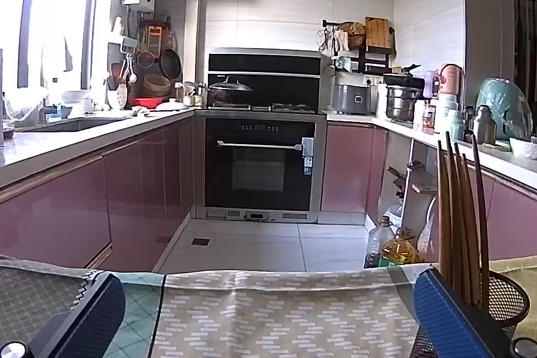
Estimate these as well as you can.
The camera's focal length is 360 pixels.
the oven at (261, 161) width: 85 cm
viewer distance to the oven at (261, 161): 247 cm
